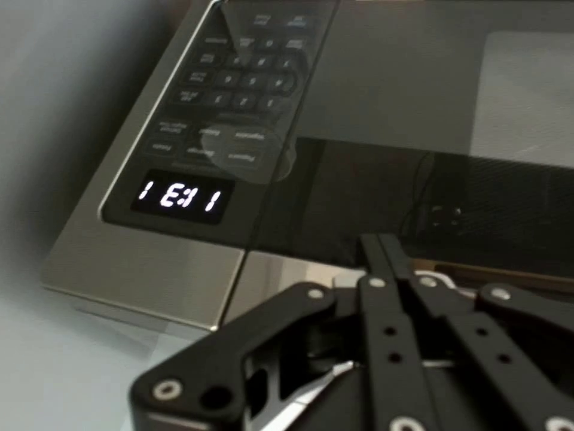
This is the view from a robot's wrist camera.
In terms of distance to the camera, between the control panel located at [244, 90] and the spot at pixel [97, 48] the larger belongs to the spot at pixel [97, 48].
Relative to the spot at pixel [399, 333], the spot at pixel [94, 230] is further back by 5in.
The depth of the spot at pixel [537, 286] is 7in.
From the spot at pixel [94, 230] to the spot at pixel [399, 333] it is 7in.
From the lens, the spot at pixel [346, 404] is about 3in away.
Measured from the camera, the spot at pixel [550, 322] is 4in away.
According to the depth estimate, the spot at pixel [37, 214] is 11in from the camera.
